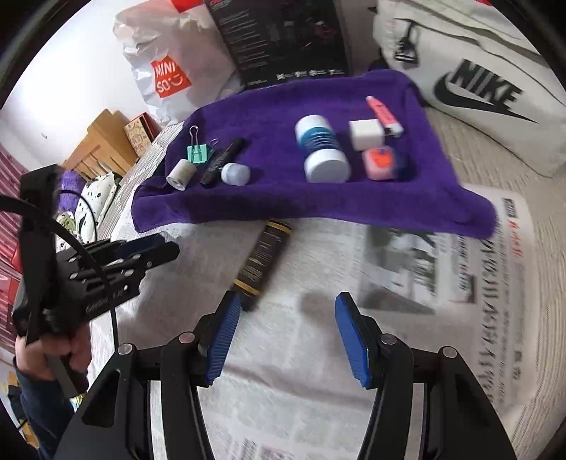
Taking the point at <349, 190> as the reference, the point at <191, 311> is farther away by 3 cm.
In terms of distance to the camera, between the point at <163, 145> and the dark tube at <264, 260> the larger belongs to the point at <163, 145>.
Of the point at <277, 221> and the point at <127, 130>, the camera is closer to the point at <277, 221>.
